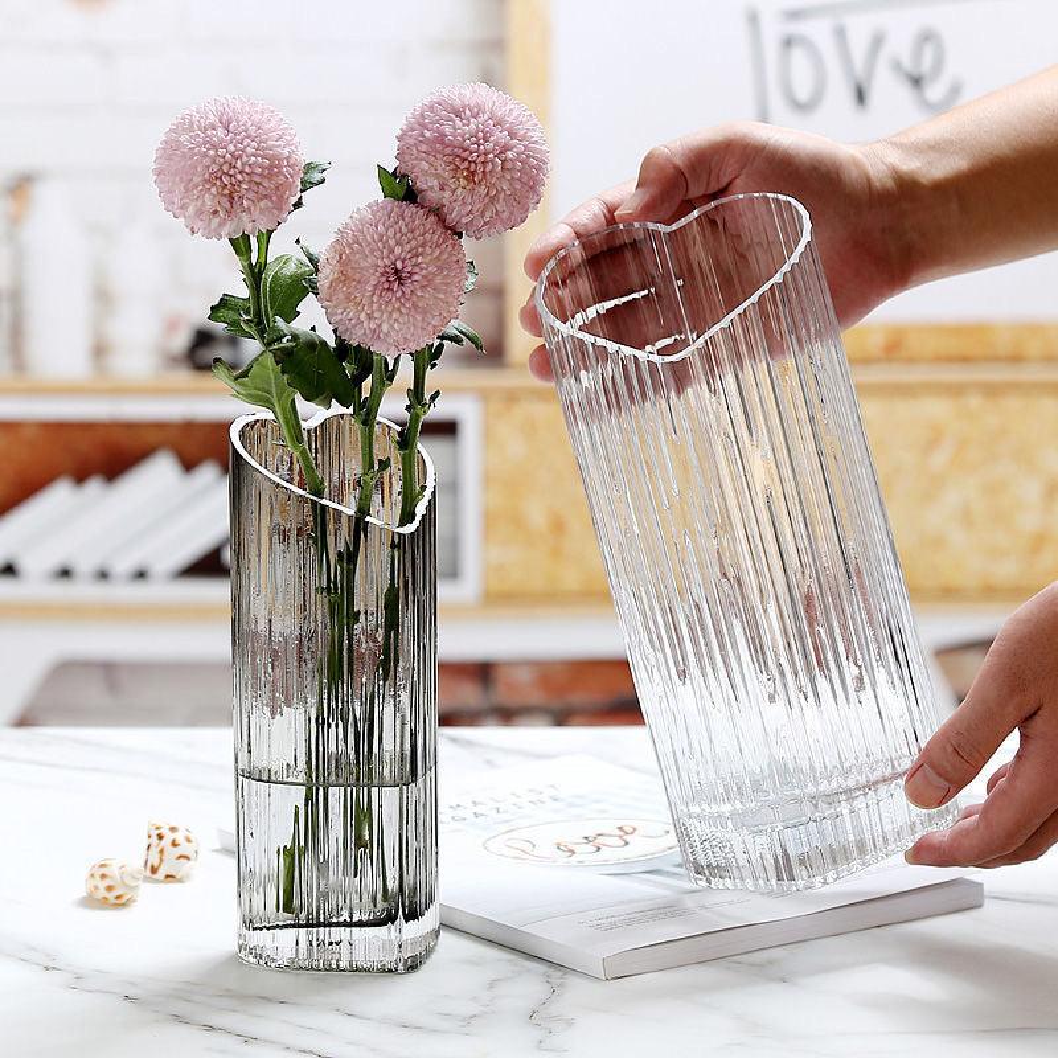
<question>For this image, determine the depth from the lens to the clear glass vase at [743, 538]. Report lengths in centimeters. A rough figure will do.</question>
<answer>74</answer>
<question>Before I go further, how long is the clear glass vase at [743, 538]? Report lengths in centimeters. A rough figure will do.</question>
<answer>22</answer>
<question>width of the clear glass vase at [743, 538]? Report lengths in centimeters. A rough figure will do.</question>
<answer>9</answer>
